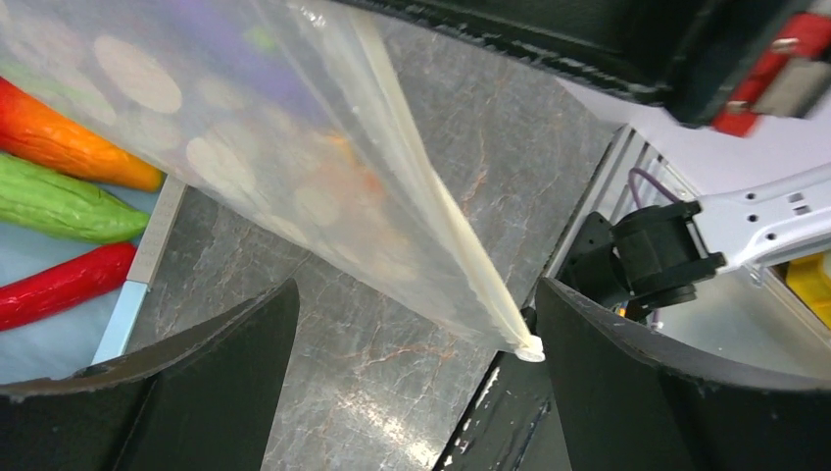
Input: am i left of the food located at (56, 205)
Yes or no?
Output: No
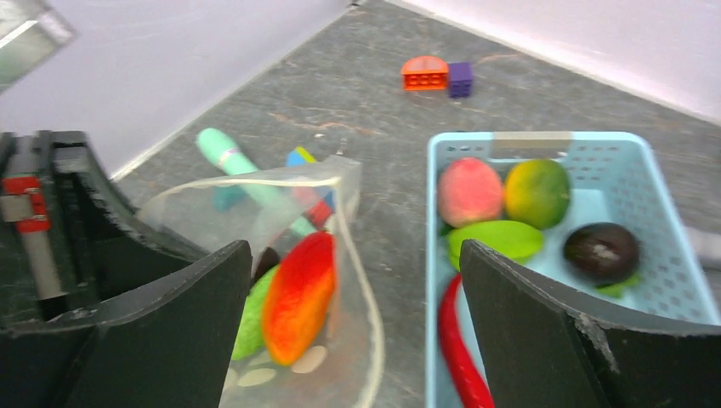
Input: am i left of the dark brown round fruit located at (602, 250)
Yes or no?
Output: Yes
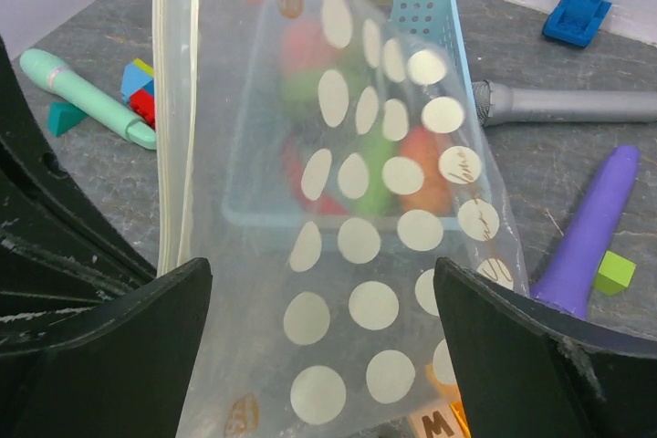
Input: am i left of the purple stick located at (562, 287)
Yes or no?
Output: Yes
